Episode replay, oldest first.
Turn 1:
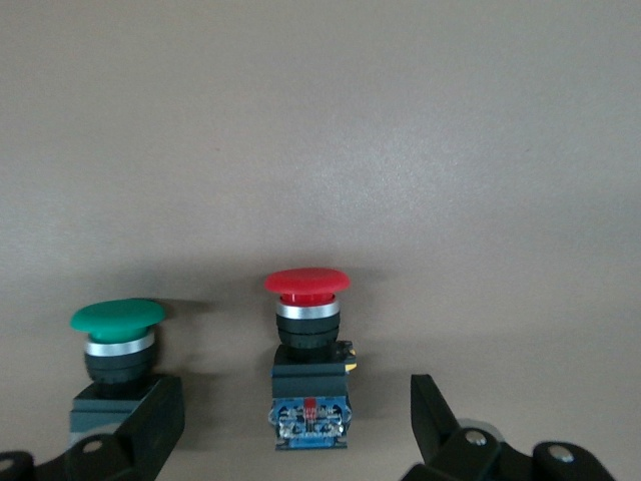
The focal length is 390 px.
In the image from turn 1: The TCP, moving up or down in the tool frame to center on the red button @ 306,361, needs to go 0.4 cm up.
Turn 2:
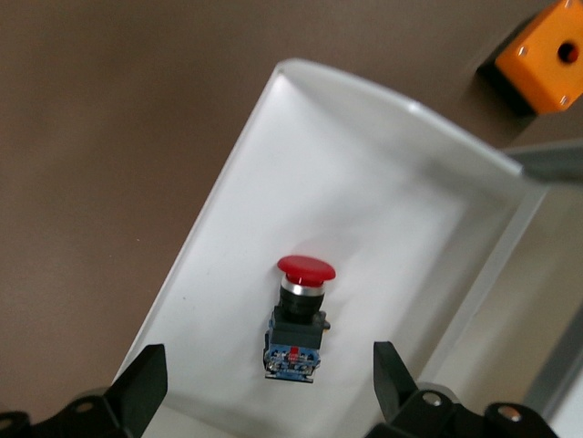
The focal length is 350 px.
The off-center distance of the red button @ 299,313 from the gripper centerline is 1.5 cm right.
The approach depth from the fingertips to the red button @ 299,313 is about 6.9 cm.
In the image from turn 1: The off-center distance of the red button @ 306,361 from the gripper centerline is 0.4 cm right.
